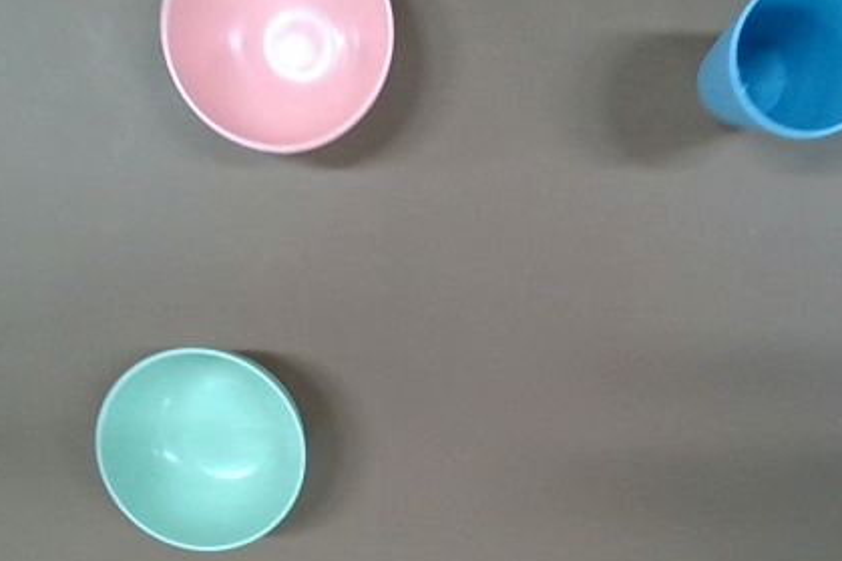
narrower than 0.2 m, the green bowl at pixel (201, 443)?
yep
